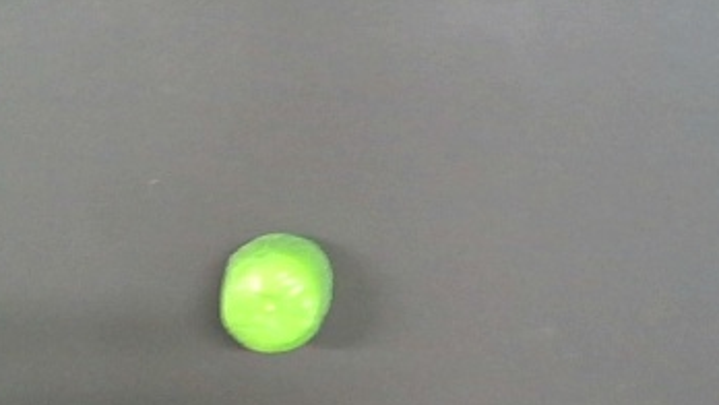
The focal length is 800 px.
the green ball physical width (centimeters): 7.0
